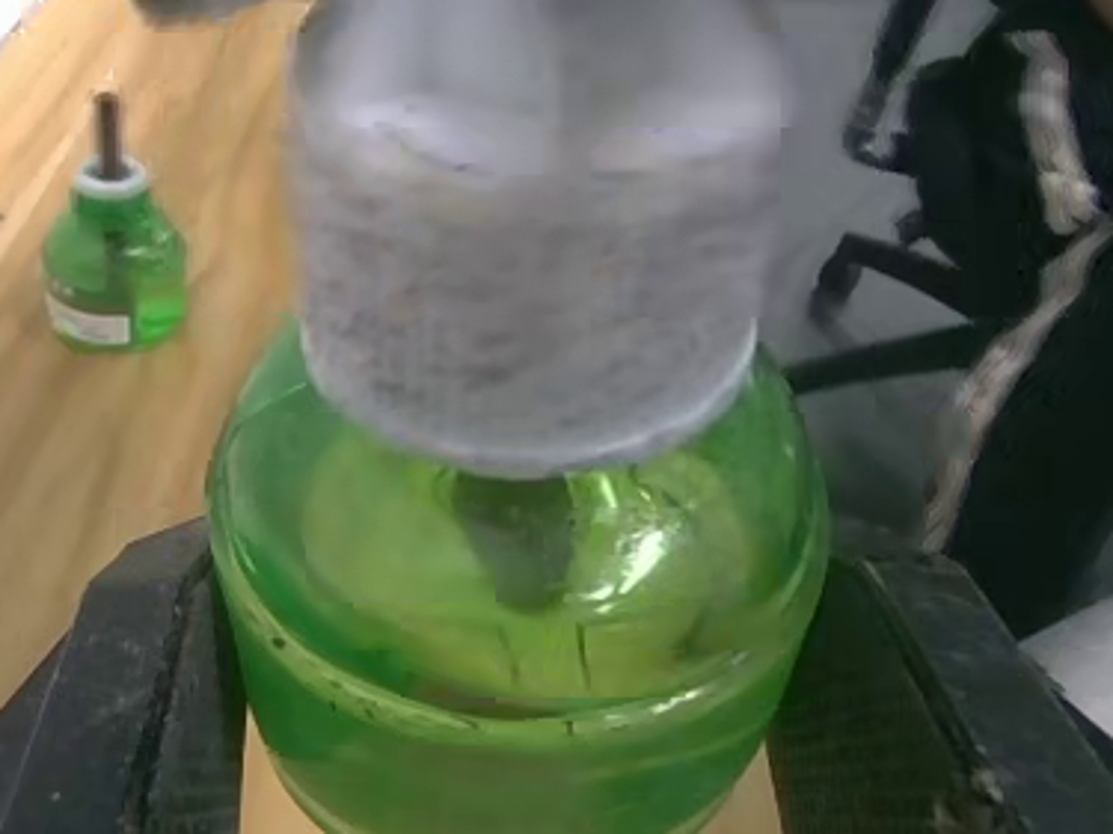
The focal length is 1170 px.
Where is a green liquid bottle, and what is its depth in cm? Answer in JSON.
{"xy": [511, 639], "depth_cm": 6.7}
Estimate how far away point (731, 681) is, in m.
0.072
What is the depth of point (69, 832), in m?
0.061
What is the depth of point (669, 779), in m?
0.075
